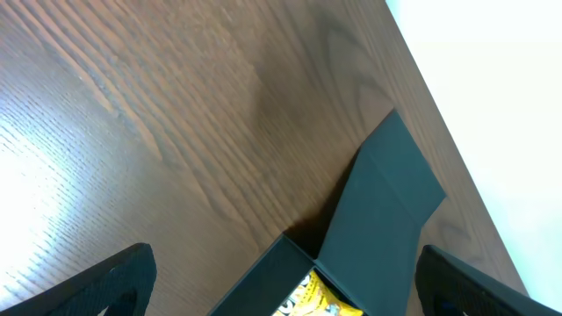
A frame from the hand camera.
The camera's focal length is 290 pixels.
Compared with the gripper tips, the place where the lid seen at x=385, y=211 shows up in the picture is higher.
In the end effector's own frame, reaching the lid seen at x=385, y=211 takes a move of 5.8 inches right, 7.0 inches down and 10.5 inches forward.
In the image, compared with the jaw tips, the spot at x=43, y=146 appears higher.
